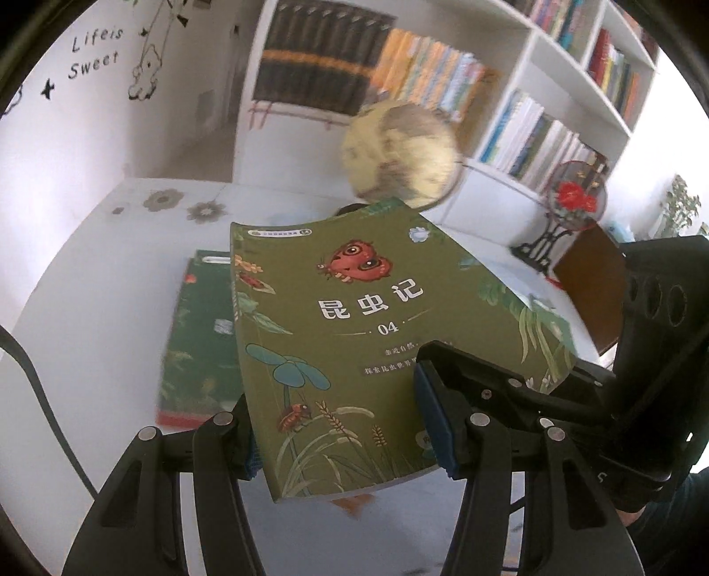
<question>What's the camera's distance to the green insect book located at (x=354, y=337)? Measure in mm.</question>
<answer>135 millimetres</answer>
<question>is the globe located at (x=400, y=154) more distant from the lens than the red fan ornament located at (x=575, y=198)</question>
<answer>no</answer>
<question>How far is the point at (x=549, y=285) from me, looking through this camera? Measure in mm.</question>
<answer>652 millimetres</answer>
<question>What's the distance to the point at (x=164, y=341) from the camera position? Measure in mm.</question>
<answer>264 millimetres</answer>
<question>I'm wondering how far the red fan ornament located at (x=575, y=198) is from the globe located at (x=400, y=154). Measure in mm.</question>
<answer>576 millimetres</answer>
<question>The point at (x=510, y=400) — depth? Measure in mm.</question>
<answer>91 millimetres</answer>
